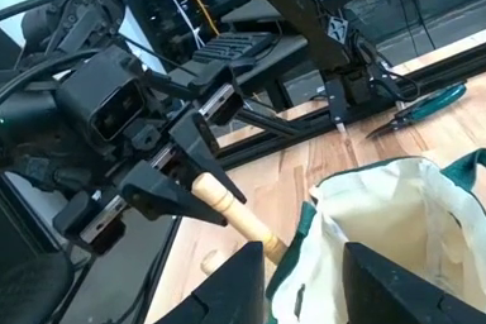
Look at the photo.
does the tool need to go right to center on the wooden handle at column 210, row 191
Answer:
No.
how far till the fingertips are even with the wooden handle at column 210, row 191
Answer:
17.0 centimetres.
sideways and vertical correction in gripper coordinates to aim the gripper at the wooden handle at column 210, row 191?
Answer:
Left by 5.2 centimetres and down by 4.8 centimetres.
